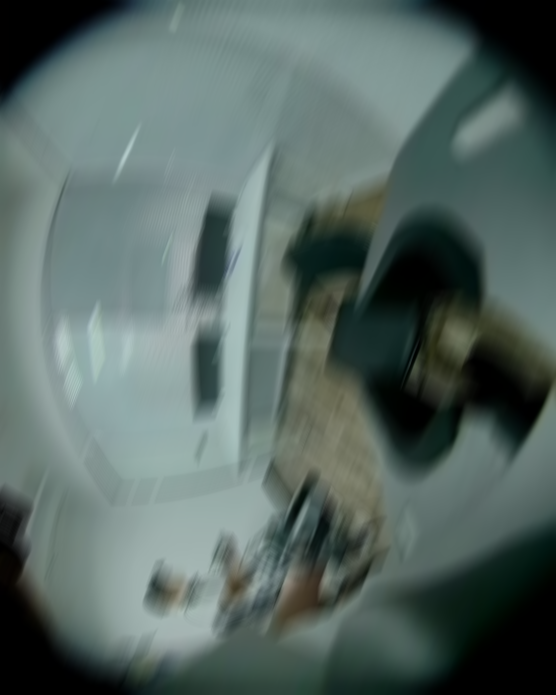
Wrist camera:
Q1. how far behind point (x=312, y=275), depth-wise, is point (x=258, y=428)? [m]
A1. 1.40 metres

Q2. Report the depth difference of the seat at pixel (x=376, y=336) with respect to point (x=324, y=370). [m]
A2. -0.79 metres

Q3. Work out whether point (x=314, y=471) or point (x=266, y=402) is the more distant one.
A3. point (x=266, y=402)

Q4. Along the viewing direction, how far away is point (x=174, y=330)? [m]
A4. 1.21 metres

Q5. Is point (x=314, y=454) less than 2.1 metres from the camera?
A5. yes

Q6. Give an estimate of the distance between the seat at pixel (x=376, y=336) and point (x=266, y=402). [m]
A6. 1.57 metres

